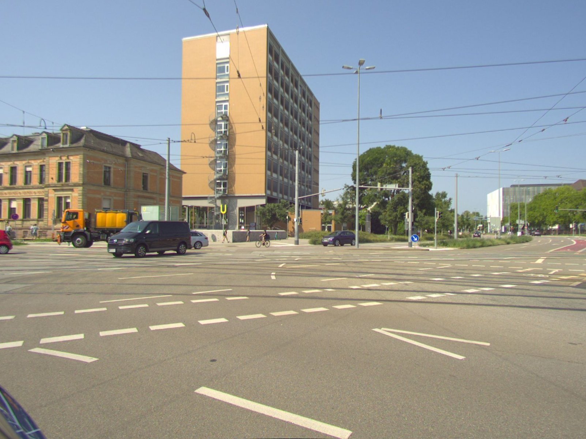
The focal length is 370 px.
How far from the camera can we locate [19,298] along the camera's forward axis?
26.1 ft

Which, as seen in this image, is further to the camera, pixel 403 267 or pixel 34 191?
pixel 34 191

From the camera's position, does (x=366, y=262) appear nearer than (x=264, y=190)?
Yes

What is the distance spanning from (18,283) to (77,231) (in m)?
20.8

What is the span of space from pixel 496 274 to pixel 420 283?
4423mm

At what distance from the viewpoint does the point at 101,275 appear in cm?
1206

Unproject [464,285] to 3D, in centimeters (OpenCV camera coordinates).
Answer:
(487, 183, 1036)

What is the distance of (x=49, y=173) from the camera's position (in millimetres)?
44888

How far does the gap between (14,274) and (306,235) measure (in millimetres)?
50333

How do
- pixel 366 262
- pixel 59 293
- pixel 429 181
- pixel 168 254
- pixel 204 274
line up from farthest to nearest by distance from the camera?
pixel 429 181 → pixel 168 254 → pixel 366 262 → pixel 204 274 → pixel 59 293

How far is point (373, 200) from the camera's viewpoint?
78514 mm

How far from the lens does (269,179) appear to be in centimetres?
6911

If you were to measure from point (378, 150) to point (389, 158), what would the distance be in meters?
3.52

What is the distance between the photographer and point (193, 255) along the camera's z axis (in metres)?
22.1

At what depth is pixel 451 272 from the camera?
13939 millimetres

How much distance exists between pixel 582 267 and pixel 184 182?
65.5m

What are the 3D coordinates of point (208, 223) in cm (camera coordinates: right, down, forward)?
(-1630, 81, 7047)

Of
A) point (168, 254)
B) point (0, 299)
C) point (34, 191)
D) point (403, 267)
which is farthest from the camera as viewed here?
point (34, 191)

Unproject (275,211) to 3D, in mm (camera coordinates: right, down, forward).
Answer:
(-3079, -1462, 65340)

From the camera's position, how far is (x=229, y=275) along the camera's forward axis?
40.6ft

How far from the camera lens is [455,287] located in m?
10.0

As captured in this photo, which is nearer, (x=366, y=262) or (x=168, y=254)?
(x=366, y=262)

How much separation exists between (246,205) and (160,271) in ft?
179
